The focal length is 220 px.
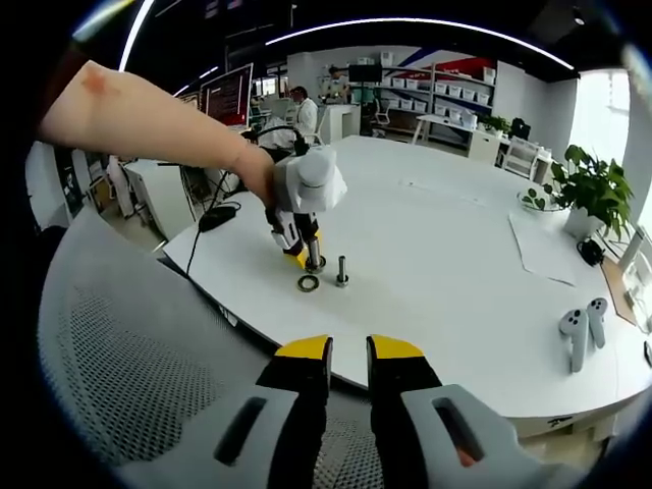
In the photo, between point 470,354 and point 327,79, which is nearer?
point 470,354

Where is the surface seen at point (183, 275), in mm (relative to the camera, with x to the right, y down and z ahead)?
(-346, 70, 384)

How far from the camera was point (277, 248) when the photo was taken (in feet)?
1.410

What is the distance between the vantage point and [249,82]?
1.788ft

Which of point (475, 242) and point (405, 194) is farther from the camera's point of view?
point (405, 194)

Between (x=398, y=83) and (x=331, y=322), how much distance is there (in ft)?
19.312

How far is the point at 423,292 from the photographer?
335 mm

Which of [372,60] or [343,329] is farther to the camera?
[372,60]

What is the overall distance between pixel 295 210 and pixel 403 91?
5.719 meters

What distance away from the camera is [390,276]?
0.366 meters

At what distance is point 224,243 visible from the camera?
44.7 centimetres

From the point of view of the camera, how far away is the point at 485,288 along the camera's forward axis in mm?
330

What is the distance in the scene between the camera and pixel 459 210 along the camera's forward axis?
0.540m

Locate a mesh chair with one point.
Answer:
[122,336]

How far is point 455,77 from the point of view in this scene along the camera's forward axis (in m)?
3.338

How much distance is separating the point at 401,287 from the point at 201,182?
289.0cm

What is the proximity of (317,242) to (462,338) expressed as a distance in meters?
0.278

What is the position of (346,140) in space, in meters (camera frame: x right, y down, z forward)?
(0.041, -0.598, 1.140)
